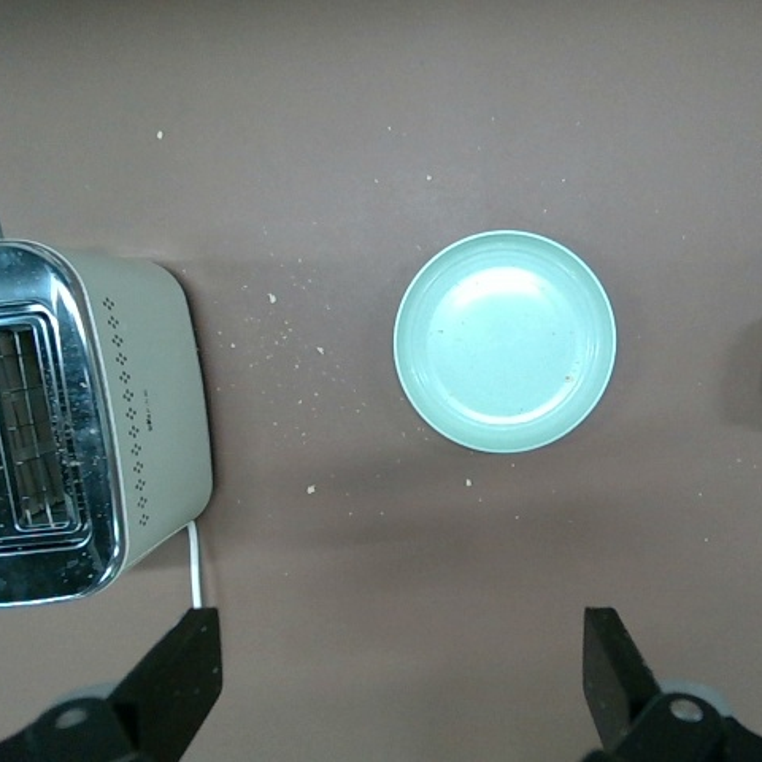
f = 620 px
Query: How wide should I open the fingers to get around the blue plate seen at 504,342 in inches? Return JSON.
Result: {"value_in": 7.8}
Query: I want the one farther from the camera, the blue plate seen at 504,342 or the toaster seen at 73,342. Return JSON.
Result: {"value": "blue plate"}
